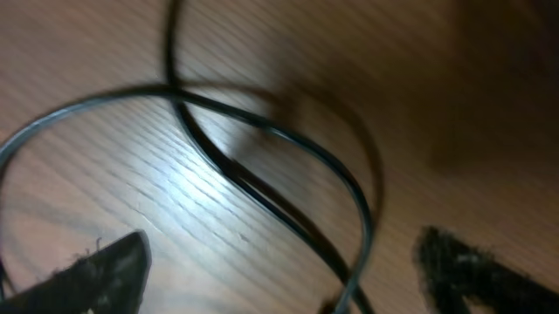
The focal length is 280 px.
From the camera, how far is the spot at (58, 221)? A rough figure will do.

15 cm

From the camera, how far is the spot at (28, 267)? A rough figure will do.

17 cm

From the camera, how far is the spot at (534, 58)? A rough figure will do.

10 cm

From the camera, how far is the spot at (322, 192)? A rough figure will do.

13 cm

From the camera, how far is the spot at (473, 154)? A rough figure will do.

12 cm

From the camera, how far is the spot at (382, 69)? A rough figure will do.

11 cm

